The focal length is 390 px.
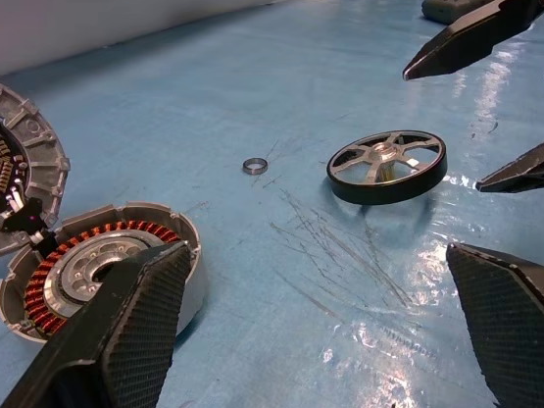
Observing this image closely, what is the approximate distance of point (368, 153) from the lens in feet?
0.94

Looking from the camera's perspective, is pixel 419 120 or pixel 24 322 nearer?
pixel 24 322

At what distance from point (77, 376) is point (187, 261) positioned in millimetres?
48

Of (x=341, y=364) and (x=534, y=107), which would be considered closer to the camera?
(x=341, y=364)

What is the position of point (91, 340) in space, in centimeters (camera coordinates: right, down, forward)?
(-2.9, 2.2, 6.3)

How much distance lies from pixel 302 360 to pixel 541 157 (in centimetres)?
13.5

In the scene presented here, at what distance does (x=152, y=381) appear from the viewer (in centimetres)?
7.9

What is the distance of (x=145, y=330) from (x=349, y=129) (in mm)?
318

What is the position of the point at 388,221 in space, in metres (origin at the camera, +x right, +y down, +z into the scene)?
(0.079, 0.012, 0.259)

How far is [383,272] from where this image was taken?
22.3 centimetres

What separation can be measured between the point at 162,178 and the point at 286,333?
0.17 metres

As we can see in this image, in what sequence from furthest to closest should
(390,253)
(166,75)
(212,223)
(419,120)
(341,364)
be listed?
1. (166,75)
2. (419,120)
3. (212,223)
4. (390,253)
5. (341,364)

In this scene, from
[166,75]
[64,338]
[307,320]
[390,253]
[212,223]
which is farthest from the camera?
[166,75]

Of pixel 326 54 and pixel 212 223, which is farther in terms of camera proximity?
pixel 326 54

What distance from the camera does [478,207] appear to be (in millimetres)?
264

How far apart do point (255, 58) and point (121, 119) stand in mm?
217

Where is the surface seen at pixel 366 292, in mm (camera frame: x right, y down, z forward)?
(52, 49, 211)

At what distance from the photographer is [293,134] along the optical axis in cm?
36.0

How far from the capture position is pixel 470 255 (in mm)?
94

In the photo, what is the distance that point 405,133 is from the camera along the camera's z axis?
0.30m

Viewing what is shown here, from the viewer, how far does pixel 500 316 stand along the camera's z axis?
0.259 ft

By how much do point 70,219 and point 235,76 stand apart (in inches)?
12.50

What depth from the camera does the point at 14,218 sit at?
0.21m
